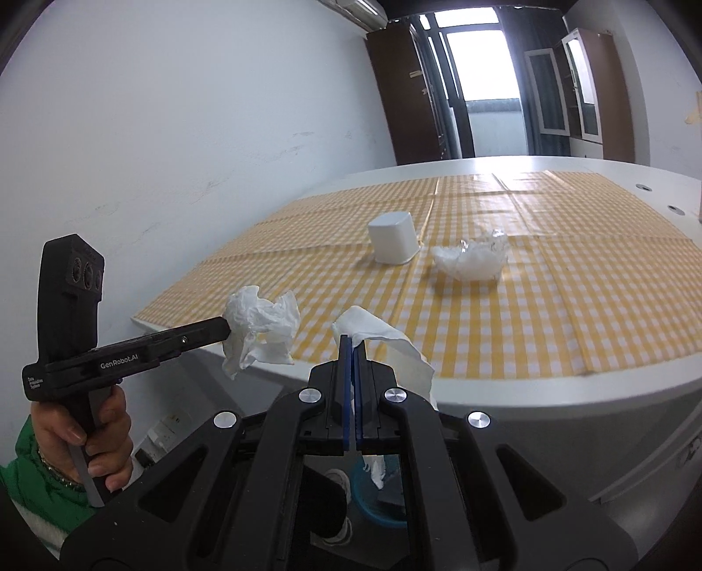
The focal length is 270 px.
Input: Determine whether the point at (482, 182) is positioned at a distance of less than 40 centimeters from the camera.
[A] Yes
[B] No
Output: B
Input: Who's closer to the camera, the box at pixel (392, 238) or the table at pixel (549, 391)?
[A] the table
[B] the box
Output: A
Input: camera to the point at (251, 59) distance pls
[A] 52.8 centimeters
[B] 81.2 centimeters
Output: B
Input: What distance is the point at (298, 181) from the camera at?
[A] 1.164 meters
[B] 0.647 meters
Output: A
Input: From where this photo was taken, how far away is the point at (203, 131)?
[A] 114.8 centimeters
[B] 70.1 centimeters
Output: B
